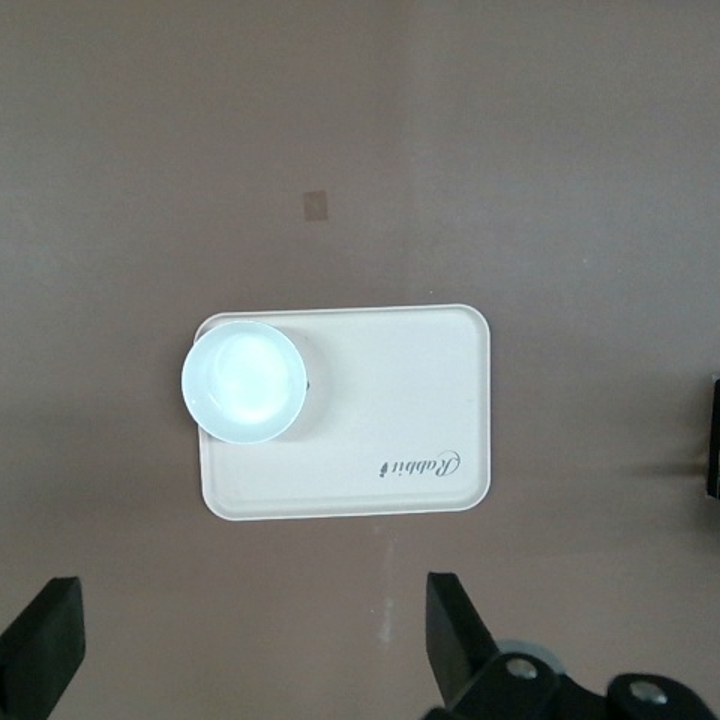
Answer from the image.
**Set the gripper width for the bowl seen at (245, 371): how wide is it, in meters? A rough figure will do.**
I'd estimate 0.12 m.

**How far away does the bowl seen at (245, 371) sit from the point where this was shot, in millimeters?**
Somewhere near 589 mm.

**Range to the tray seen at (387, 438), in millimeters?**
I'd estimate 615 mm.

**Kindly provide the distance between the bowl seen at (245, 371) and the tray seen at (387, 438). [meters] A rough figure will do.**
The distance is about 0.17 m.

